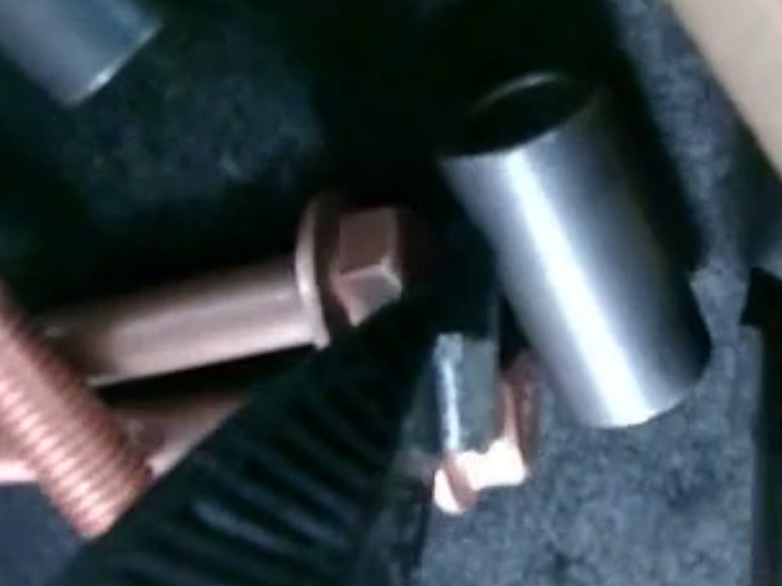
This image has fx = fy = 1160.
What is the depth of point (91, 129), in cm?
13.2
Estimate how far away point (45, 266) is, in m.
0.140
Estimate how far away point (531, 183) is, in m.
0.117
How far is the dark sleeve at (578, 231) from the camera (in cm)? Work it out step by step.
True size ~ 4.0 cm
Opposite edges: (497, 85), (674, 404)
Size in the image = sqrt((674 - 497)**2 + (404 - 85)**2) = 365 px
Distance from the camera = focal length * true size / size in the image = 1160 * 4.0 / 365 = 12.7 cm
